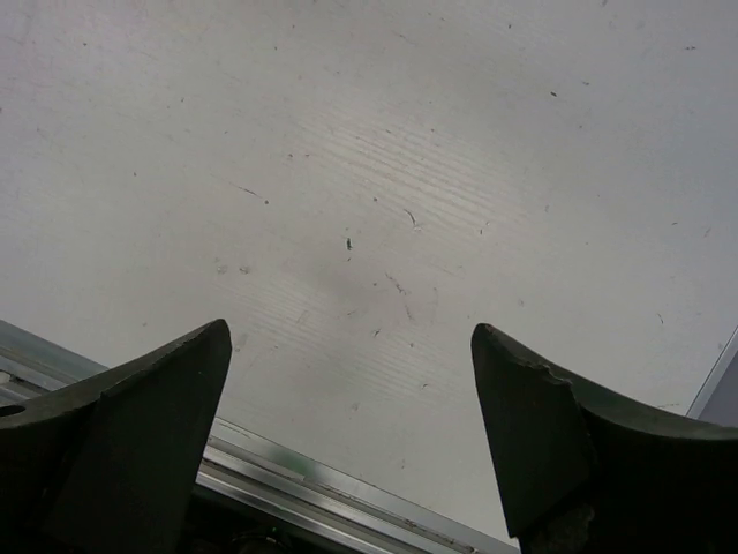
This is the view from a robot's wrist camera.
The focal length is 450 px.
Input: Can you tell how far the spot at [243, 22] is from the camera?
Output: approx. 288 mm
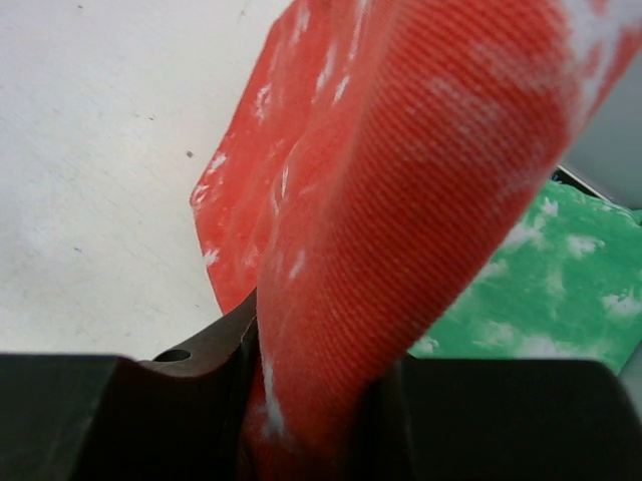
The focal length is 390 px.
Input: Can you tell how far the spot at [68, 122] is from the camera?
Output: approx. 395 mm
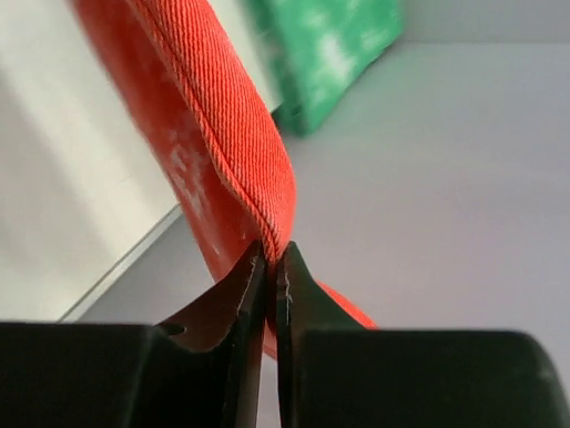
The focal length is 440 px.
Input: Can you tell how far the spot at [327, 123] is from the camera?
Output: approx. 507 mm
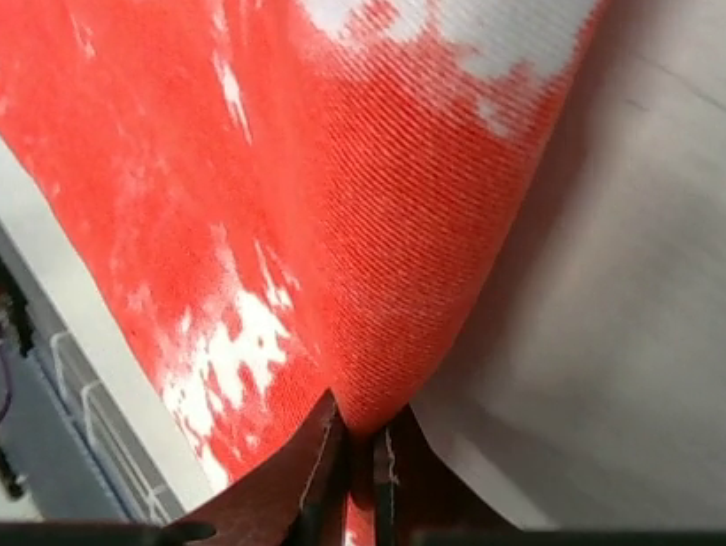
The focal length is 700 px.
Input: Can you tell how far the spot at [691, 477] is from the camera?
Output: approx. 104 mm
